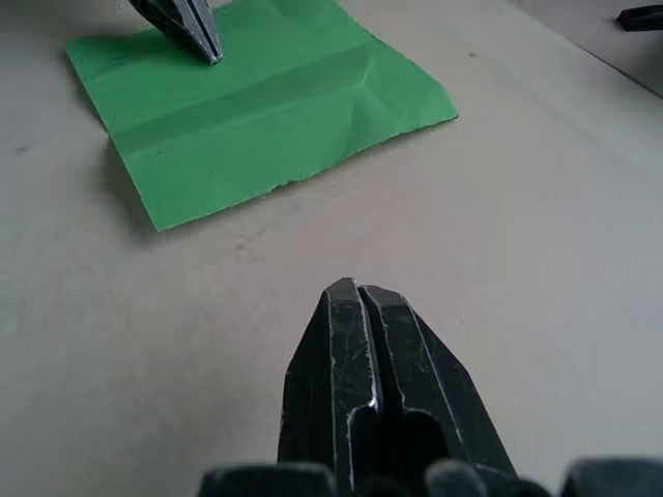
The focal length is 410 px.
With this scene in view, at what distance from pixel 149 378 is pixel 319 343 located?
0.081 m

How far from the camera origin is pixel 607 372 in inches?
5.06

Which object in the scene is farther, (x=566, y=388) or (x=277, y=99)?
(x=277, y=99)

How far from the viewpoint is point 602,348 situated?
133 mm

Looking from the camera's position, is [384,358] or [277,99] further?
[277,99]

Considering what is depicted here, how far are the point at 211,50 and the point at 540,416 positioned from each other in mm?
209

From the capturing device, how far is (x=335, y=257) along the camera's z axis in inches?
5.87

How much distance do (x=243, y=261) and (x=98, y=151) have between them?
0.274 feet

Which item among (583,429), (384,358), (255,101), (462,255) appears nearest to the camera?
(384,358)

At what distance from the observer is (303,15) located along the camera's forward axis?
0.227 meters

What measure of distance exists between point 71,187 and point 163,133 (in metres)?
0.043

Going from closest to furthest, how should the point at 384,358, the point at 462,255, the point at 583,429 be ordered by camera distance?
1. the point at 384,358
2. the point at 583,429
3. the point at 462,255

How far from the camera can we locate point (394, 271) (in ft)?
0.486

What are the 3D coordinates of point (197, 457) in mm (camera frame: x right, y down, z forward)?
(-37, 58, 111)

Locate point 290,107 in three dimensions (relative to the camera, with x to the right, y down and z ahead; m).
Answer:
(-0.019, -0.064, 0.187)

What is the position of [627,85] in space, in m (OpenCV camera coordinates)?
(0.151, -0.082, 0.204)

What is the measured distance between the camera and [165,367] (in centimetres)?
12.5

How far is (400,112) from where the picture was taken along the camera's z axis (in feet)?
0.620

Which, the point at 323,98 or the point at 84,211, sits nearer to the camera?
the point at 84,211

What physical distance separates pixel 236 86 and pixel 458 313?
144 mm

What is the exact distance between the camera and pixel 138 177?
162mm

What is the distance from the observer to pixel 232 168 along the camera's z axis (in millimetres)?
167

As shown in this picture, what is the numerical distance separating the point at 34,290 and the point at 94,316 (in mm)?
24
